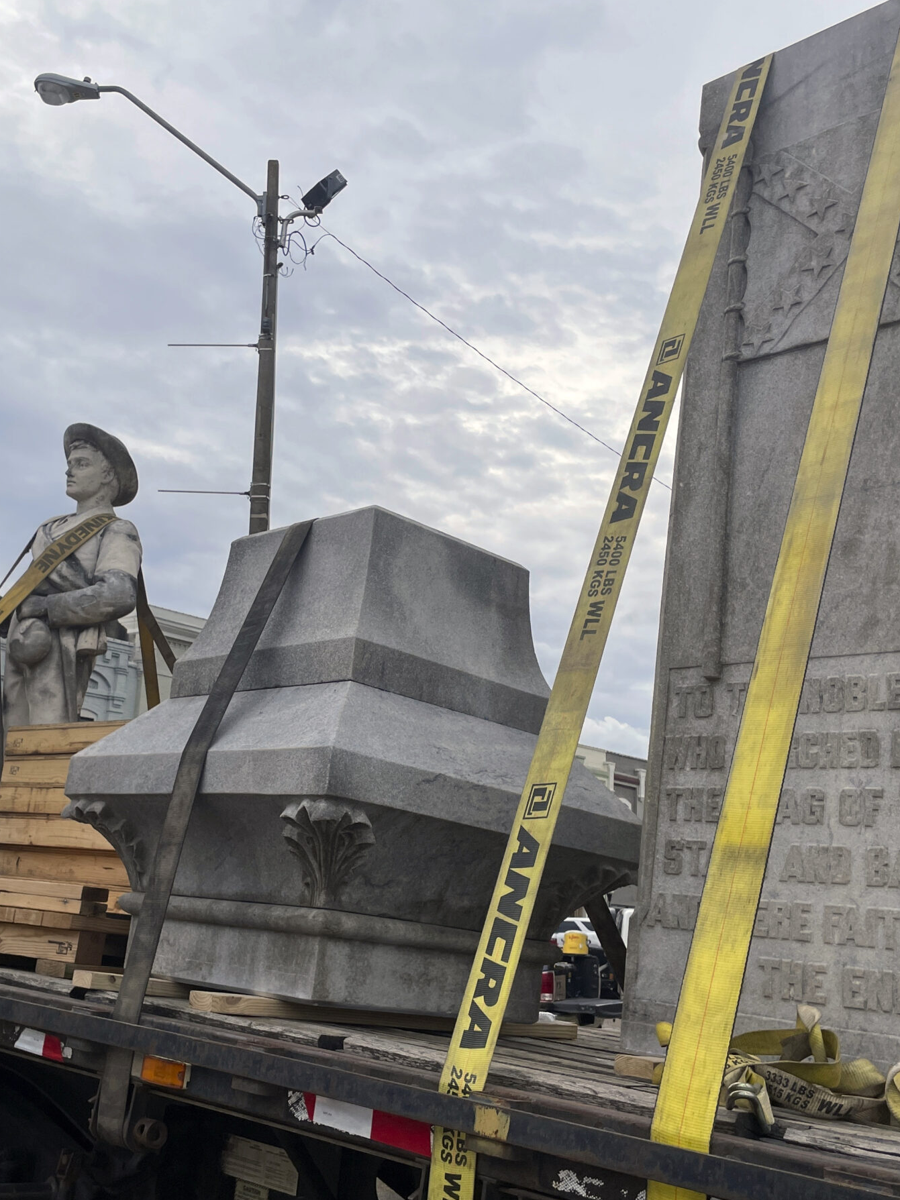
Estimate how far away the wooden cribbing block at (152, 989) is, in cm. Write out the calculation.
Edge pixels: (72, 977), (189, 991)
Real size: about 38.7 cm
Size in pixels = sqrt((189 - 72)^2 + (991 - 977)^2) = 118 px
Focal length: about 1370 px
Depth = focal length * real size / size in pixels = 1370 * 38.7 / 118 = 449.3 cm
